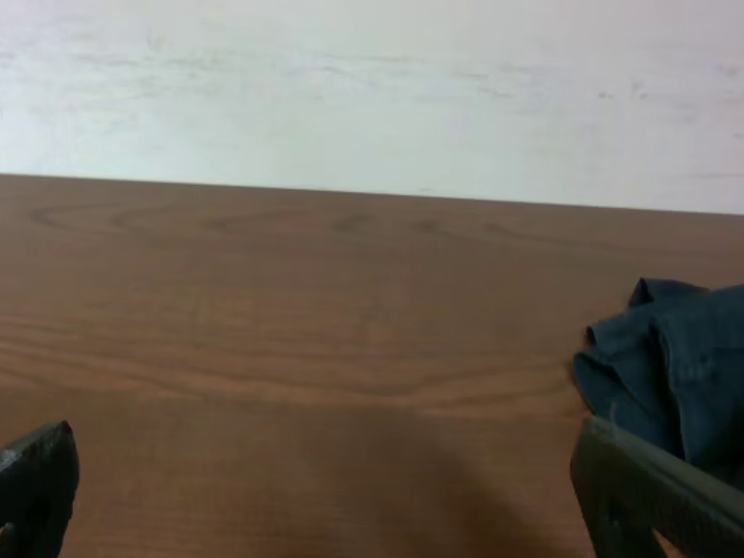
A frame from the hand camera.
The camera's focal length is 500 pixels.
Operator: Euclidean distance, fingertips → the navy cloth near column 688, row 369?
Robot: 11.3 inches
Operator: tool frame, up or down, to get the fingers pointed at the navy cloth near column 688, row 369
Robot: down
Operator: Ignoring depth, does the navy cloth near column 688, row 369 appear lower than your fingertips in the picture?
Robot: no
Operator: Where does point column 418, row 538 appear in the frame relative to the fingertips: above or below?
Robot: below
